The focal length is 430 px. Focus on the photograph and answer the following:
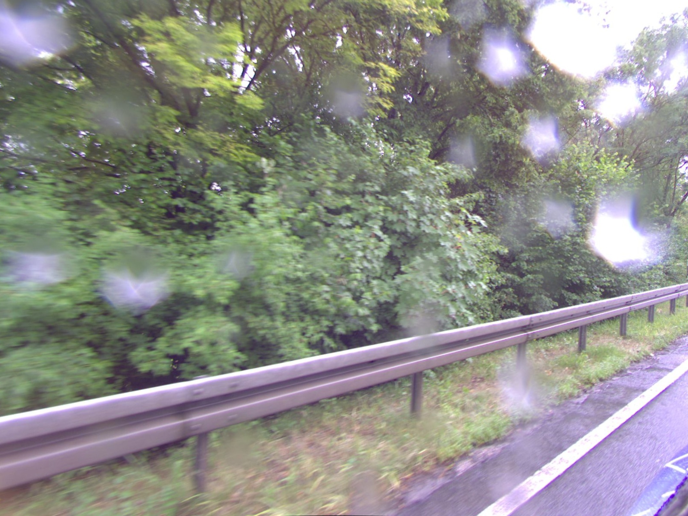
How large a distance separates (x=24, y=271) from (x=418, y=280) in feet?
11.7

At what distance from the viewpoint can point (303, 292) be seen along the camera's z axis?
13.3ft

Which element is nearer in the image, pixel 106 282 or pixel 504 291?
pixel 106 282

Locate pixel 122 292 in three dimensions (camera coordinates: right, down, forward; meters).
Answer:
(-1.93, 0.29, 3.70)

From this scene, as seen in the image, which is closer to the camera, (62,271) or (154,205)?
(62,271)

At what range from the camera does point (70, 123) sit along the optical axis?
15.3 ft

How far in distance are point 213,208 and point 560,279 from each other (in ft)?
24.2

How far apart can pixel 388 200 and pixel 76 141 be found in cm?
403

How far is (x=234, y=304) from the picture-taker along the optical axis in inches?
155

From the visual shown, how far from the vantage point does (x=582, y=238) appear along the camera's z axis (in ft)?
30.7

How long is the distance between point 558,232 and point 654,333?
2603mm

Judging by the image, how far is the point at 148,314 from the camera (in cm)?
388

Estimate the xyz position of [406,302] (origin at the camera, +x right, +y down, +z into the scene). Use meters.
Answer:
(0.72, 0.49, 4.92)

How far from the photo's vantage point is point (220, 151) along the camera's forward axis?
701 cm

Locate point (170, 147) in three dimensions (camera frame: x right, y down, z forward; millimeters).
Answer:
(-2535, -1544, 6155)

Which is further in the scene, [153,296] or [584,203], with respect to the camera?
[584,203]

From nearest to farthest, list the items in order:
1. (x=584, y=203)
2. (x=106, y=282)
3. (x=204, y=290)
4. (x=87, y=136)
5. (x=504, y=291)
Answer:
(x=204, y=290), (x=106, y=282), (x=87, y=136), (x=504, y=291), (x=584, y=203)

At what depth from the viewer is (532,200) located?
402 inches

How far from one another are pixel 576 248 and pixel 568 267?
0.61 metres

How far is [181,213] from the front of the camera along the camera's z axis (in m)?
5.40

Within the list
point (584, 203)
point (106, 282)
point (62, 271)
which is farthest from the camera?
point (584, 203)

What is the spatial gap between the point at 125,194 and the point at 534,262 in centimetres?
782

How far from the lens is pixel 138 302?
396 centimetres
